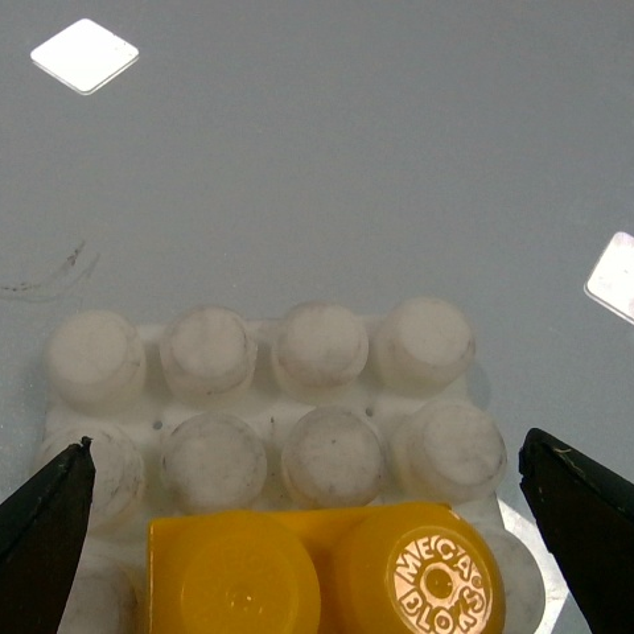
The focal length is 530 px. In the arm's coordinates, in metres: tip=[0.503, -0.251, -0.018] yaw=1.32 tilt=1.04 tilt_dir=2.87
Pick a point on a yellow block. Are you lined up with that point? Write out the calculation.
Yellow block: at (402, 567)
Where the gripper would land if it went straight down: (274, 473)
Offset right in the image: about 0.017 m
Offset up in the image: about -0.023 m
Image right, in the arm's axes = (cos(yaw), sin(yaw)) = (cos(1.32), sin(1.32)) = (0.248, 0.969)
Image up, in the arm's axes = (-sin(yaw), cos(yaw)) = (-0.969, 0.248)
Move = offset right * image right + offset up * image up = 0.017 * (0.248, 0.969) + (-0.023) * (-0.969, 0.248) = (0.027, 0.011) m
Goal = tip + move = (0.503, -0.251) + (0.027, 0.011) = (0.530, -0.240) m
Length of the move = sqrt(0.027^2 + 0.011^2) = 0.029 m
Lined up (within 0.02 m)? 0.029 >= 0.02, so no
